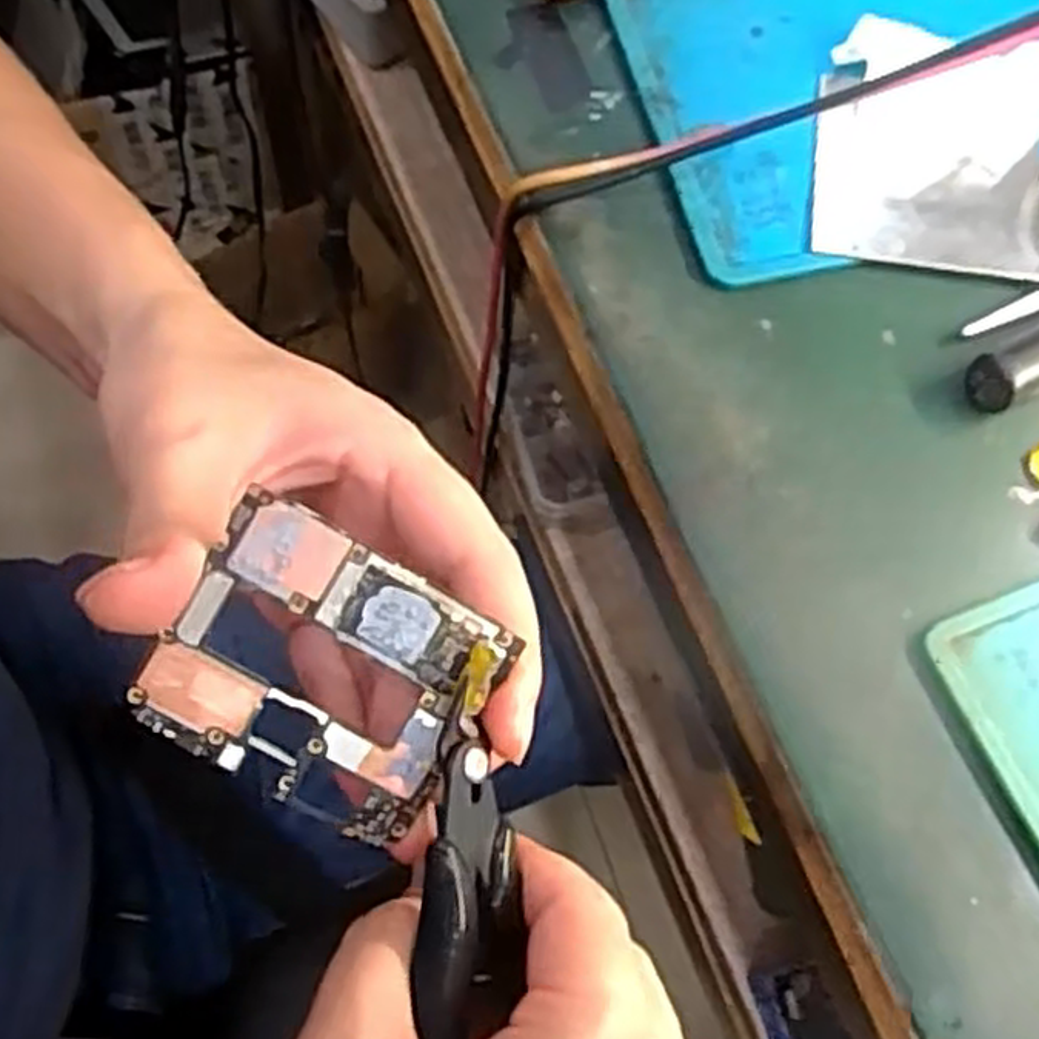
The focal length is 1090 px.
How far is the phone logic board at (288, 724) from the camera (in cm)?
22.9
